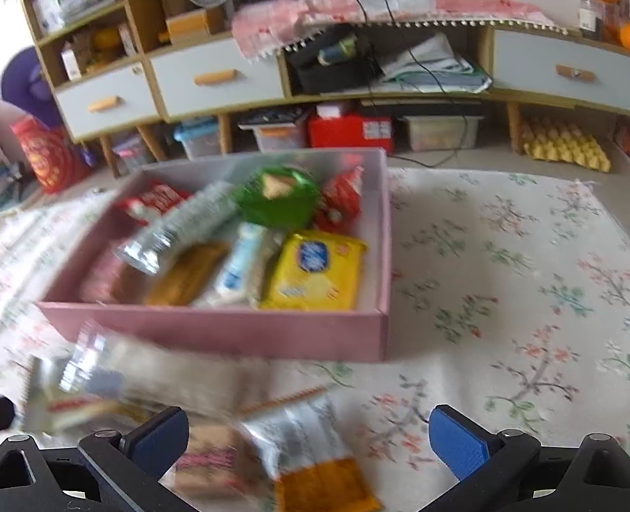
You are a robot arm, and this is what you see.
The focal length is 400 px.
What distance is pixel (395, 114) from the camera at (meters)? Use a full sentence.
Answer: Pixel (395, 114) sits 1.02 m from the camera.
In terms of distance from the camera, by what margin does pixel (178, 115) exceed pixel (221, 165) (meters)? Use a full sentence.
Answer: The depth of pixel (178, 115) exceeds that of pixel (221, 165) by 0.71 m.
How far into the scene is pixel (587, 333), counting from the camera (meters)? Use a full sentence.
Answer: The picture puts pixel (587, 333) at a depth of 0.22 m.
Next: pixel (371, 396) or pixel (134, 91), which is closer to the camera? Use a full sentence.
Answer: From the camera's viewpoint, the closer of pixel (371, 396) and pixel (134, 91) is pixel (371, 396).
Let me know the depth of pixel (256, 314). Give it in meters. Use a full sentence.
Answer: Seen from the camera, pixel (256, 314) lies at a depth of 0.22 m.
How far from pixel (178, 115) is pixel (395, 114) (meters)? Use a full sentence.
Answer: A straight line from pixel (395, 114) to pixel (178, 115) would be 0.62 m long.
